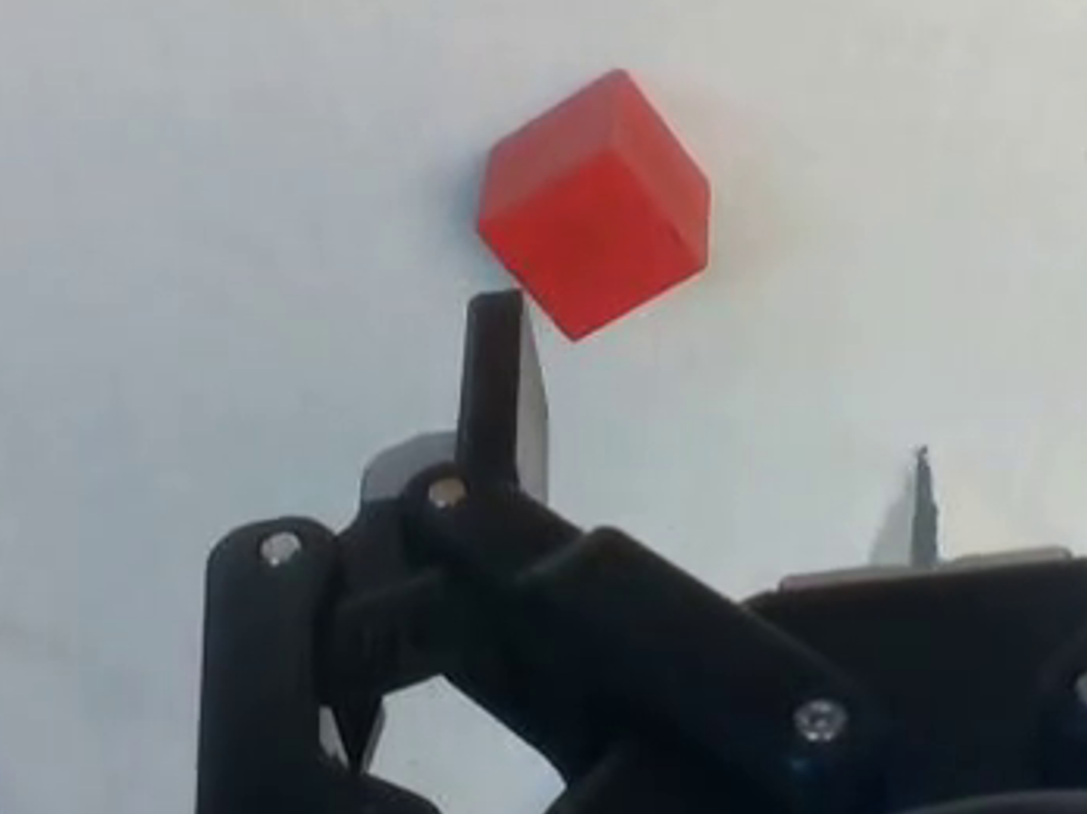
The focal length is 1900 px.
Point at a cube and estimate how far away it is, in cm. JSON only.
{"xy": [593, 201], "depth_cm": 54.2}
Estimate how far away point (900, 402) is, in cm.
64.2
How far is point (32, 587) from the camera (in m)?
0.716
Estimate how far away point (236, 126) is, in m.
0.590
